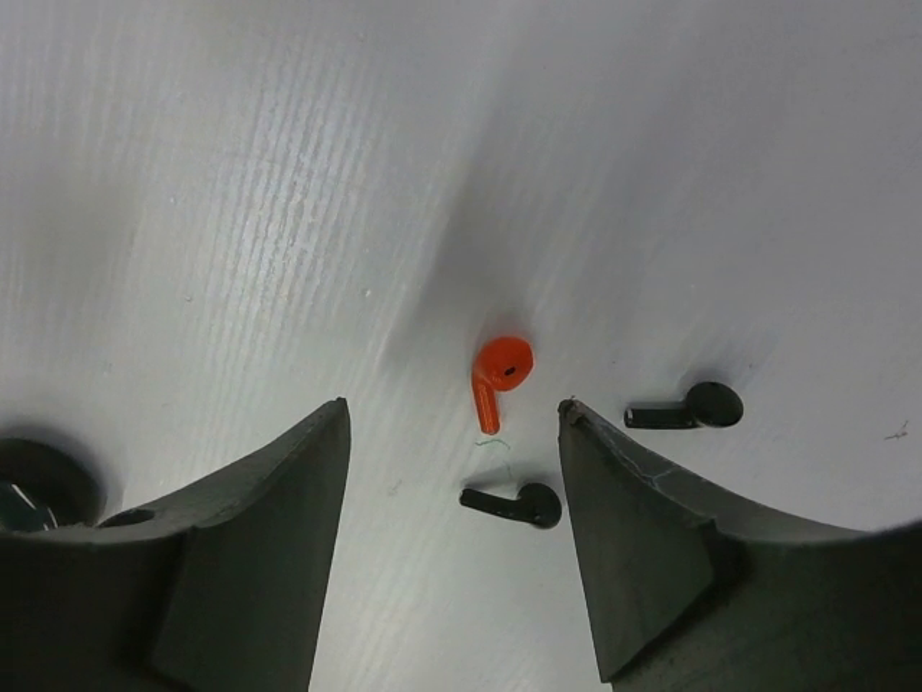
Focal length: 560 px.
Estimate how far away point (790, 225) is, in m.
0.15
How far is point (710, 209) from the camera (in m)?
0.15
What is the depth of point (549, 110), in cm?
14.0
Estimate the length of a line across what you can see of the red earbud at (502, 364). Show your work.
Actual span ≈ 2.7 cm
Opposite edges: (477, 413), (517, 338)
Span in pixels = √((517 − 477)² + (413 − 338)²) = 85 px
